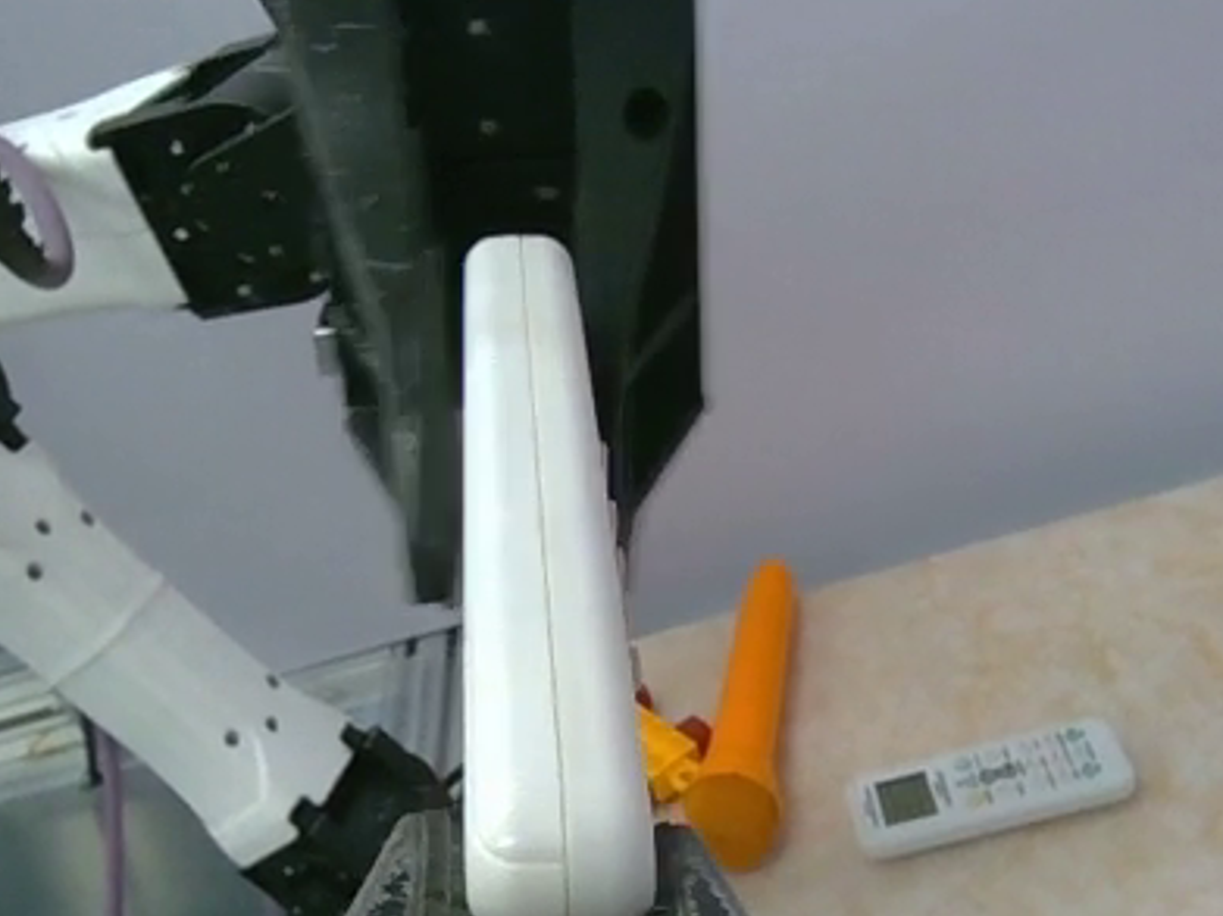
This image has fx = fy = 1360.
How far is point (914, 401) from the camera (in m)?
0.827
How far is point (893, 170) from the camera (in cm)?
74.1
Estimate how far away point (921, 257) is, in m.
0.773
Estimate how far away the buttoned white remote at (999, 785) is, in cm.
63.1
